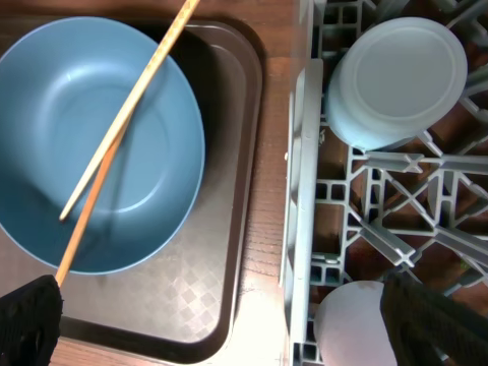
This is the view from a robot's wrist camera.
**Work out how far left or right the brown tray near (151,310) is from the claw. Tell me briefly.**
For the brown tray near (151,310): 59 millimeters left.

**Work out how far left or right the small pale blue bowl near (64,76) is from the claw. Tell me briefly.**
For the small pale blue bowl near (64,76): 132 millimeters left.

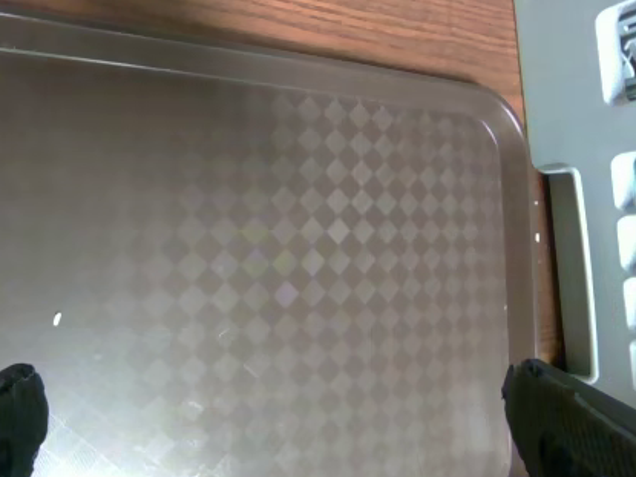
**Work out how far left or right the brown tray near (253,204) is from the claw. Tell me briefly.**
For the brown tray near (253,204): 10 millimeters left.

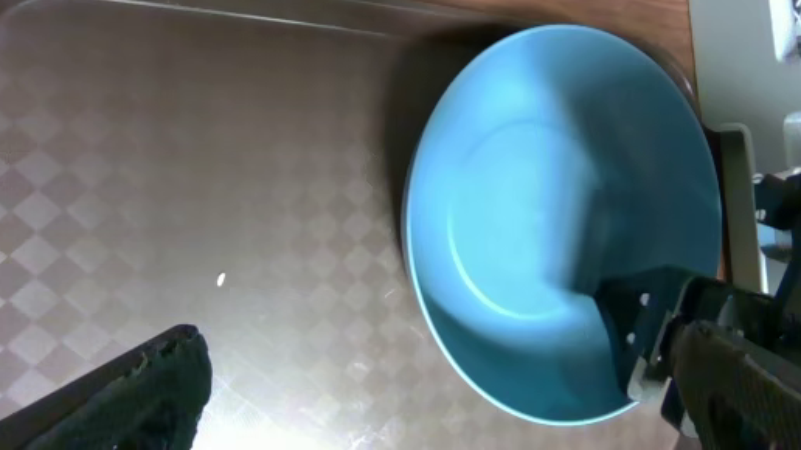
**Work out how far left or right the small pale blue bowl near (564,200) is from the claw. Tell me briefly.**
For the small pale blue bowl near (564,200): 77 millimeters right.

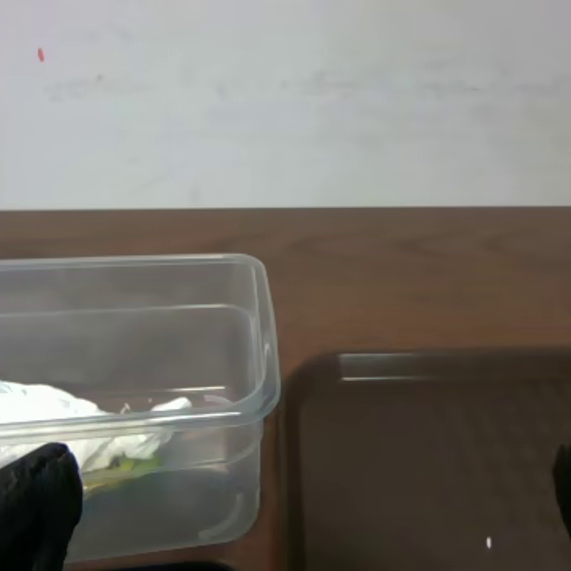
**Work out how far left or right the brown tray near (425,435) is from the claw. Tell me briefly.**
For the brown tray near (425,435): 69 millimeters right.

